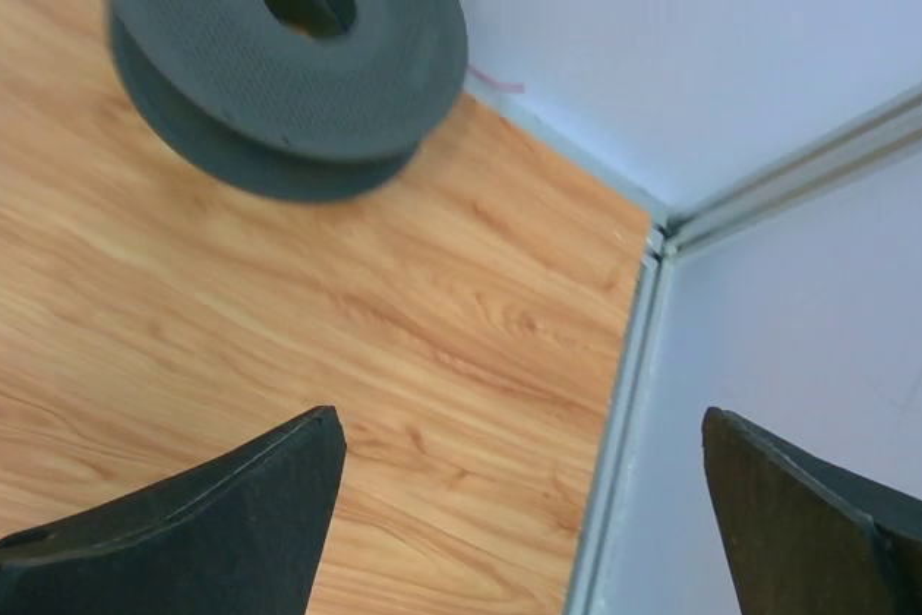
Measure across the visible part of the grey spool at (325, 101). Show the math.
Real size ≈ 18.3 cm
Endpoints: (133, 101), (454, 101)
Apparent size = 454 − 133 = 321 px
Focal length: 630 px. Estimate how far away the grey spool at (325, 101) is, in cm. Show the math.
Depth = focal length × real size ÷ apparent size = 630 × 18.3 ÷ 321 = 35.9 cm
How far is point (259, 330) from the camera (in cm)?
36.8
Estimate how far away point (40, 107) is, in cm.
33.2
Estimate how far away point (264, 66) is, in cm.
33.0
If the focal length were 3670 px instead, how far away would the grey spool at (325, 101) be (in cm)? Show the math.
Depth = focal length × real size ÷ apparent size = 3670 × 18.3 ÷ 321 = 209.2 cm
